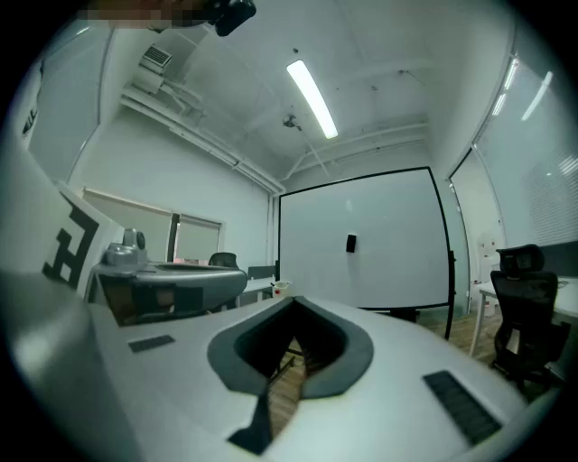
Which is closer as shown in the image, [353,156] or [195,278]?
[195,278]

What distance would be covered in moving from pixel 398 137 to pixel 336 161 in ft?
4.92

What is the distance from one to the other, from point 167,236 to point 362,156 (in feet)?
13.10

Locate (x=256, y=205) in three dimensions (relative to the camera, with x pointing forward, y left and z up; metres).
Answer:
(3.023, 0.783, 0.555)

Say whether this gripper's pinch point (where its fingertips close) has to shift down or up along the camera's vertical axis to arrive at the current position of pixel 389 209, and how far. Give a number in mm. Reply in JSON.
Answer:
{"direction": "up", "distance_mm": 178}

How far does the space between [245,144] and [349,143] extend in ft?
7.38

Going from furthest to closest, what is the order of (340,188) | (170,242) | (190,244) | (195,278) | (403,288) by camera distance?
(190,244) → (170,242) → (340,188) → (403,288) → (195,278)

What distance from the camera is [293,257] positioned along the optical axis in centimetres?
101.6

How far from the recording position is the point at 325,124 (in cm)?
158.2

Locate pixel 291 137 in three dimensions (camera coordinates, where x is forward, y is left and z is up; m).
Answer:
(2.547, 0.003, 1.934)

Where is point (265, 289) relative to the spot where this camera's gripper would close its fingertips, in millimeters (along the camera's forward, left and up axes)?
(1934, 410, -893)

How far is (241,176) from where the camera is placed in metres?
2.72

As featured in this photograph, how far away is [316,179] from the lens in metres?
3.16

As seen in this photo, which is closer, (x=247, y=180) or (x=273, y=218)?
(x=247, y=180)

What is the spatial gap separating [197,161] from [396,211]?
2822 millimetres

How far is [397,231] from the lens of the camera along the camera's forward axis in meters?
0.70

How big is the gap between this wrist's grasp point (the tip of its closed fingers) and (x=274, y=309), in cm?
2.5

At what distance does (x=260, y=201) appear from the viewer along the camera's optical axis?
311.7cm

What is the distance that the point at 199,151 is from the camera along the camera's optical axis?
77.76 inches

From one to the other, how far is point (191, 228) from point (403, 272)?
255.9cm

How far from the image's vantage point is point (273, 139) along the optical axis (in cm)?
257.4

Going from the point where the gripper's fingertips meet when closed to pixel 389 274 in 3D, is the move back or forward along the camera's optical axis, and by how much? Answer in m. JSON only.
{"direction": "forward", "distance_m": 0.574}

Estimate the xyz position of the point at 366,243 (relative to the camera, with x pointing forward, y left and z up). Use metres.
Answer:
(0.785, -0.465, -0.084)

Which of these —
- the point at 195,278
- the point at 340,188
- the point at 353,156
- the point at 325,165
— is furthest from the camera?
the point at 325,165

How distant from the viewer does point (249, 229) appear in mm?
2793

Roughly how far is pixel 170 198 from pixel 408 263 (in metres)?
2.75

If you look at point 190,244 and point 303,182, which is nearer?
point 190,244
